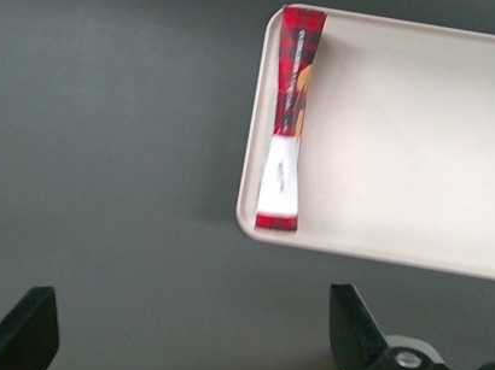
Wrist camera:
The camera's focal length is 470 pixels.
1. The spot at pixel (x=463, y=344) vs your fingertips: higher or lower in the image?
lower
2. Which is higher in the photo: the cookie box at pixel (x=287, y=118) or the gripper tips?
the cookie box at pixel (x=287, y=118)
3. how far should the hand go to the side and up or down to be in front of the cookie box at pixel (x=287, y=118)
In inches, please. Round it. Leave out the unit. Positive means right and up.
[3, 1]
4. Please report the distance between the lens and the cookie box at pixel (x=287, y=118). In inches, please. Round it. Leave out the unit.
17
